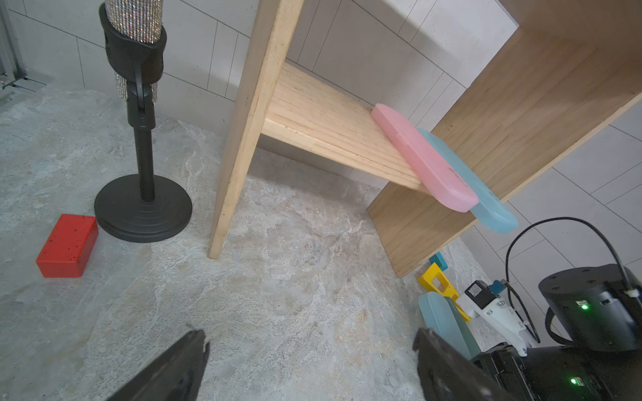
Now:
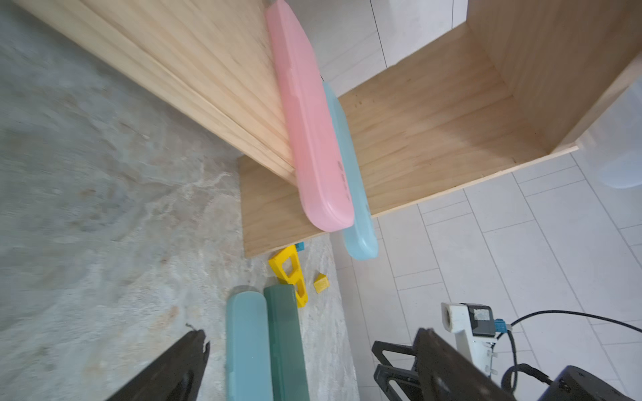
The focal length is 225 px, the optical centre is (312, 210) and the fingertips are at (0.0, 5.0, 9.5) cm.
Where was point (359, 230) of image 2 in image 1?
[488, 206]
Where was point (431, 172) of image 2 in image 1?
[544, 142]
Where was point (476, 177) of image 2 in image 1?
[596, 124]
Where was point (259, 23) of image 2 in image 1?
[371, 121]
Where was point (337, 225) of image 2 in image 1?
[467, 203]
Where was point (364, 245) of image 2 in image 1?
[499, 217]
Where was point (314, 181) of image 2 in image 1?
[437, 181]
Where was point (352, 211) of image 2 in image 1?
[474, 193]
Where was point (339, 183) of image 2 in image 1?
[455, 179]
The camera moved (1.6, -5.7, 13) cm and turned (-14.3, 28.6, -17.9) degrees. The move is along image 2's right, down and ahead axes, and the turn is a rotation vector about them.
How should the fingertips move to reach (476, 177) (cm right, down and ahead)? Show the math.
Same point in image 1: (596, 124)
Lens distortion: small, but non-square pixels can throw off triangulation
Depth by eye: about 25.0 cm
Right of the camera: about 18.4 cm
Down from the camera: about -3.5 cm
Offset = (right, down, depth) - fingertips = (18.4, -3.5, 25.0) - (0.0, 5.0, 9.5) = (18.4, -8.5, 15.5) cm
Would closing now pinch that exact spot? no
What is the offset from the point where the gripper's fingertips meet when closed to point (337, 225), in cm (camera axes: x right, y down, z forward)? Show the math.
Same point in image 1: (467, 203)
Lens distortion: small
Corrected for the turn = (467, 203) rotated by (14.3, -28.6, 17.9) degrees = (342, 176)
Disparity in y = 176 - 225 = -49 px
Pixels from centre = 176 - 210 = -34 px
Depth = (focal length * move down - pixels from centre * move ahead) / disparity = (225 * (-5.7) - (-34) * 13) / (-49) = (-1282.5 - (-442)) / (-49) = -840.5 / (-49) = 17.2 cm
Right of the camera = (x - centre x) * depth / focal length = (337 - 312) * 17.2 / 225 = 1.9 cm
Down from the camera = (y - centre y) * depth / focal length = (225 - 210) * 17.2 / 225 = 1.1 cm
Offset = (right, down, depth) - fingertips = (1.9, 1.1, 17.2) - (0.0, 5.0, 9.5) = (1.9, -3.9, 7.7) cm
Would closing now pinch that exact spot? no
